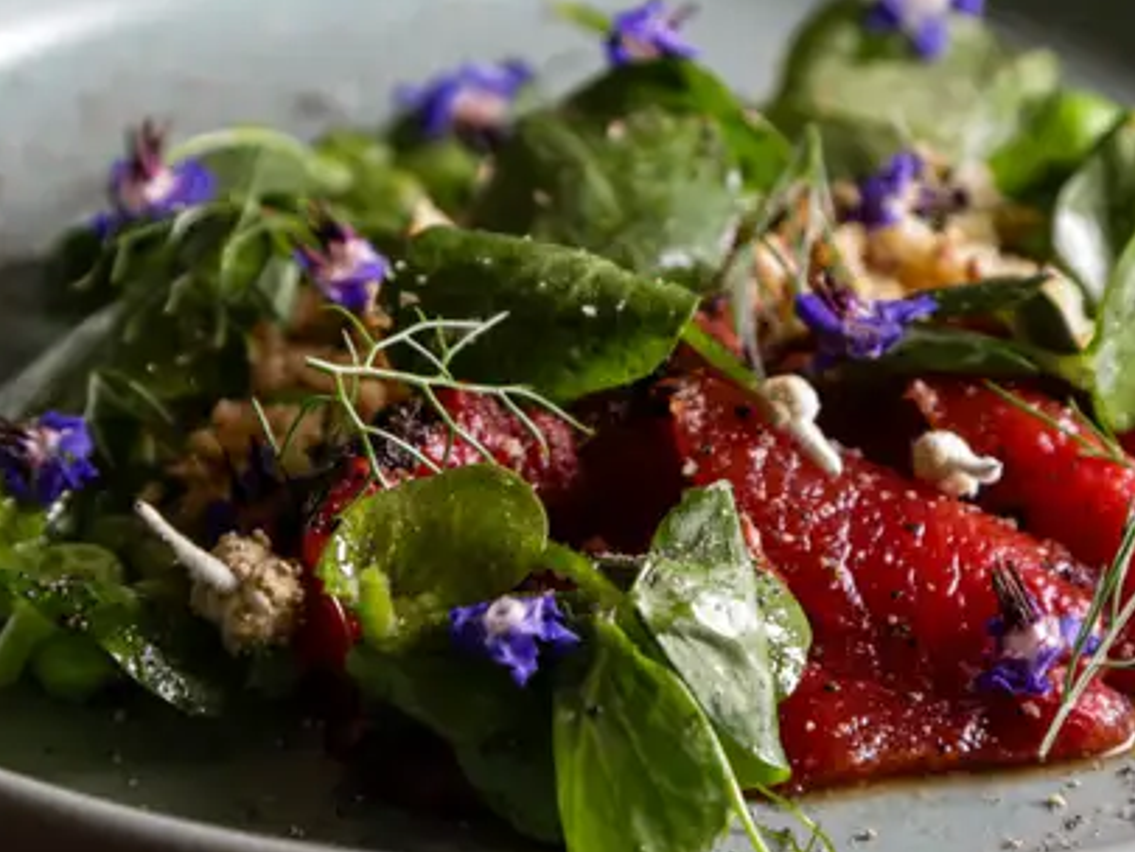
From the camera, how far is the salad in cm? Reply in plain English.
I'd say 56.8 centimetres.
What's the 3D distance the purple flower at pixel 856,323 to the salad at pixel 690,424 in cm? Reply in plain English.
That's roughly 2.3 centimetres.
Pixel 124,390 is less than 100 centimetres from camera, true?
Yes.
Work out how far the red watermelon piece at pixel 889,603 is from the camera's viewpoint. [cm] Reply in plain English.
I'd say 55.9 centimetres.
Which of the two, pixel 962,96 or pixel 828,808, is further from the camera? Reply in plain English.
Pixel 962,96, I'd say.
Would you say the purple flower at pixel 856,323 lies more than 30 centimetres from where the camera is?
Yes.
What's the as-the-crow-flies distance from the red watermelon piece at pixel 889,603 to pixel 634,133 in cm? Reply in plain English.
It's about 8.3 centimetres.
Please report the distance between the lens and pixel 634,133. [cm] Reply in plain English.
It's 61.4 centimetres away.
